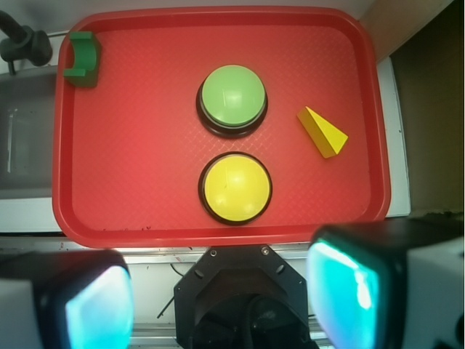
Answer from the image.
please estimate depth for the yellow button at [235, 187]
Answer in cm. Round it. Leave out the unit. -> 27
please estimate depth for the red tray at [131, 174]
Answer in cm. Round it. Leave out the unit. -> 31
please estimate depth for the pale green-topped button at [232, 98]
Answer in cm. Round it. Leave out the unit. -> 28
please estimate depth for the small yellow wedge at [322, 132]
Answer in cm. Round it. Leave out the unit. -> 29
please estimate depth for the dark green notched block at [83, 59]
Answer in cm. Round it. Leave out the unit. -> 30
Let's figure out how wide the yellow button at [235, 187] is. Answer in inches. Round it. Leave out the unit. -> 3
